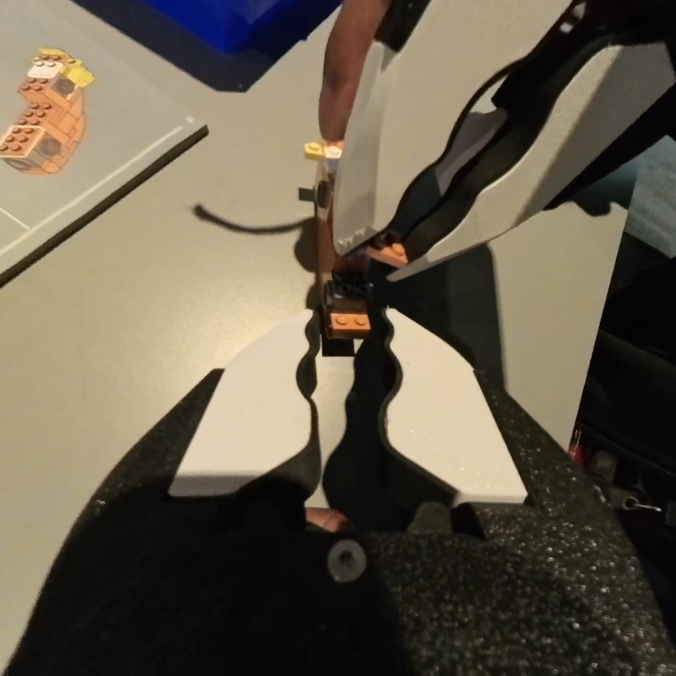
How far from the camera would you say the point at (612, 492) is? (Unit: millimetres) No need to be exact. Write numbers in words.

One hundred fifty millimetres.

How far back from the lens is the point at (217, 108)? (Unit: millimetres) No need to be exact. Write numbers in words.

One hundred seventy-eight millimetres.

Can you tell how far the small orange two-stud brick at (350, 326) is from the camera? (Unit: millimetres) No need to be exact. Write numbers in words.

One hundred thirty-three millimetres.

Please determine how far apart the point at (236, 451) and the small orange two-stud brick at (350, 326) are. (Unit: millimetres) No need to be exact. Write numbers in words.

Seventy-four millimetres.

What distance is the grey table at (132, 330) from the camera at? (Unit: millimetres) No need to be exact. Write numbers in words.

One hundred thirty-six millimetres.

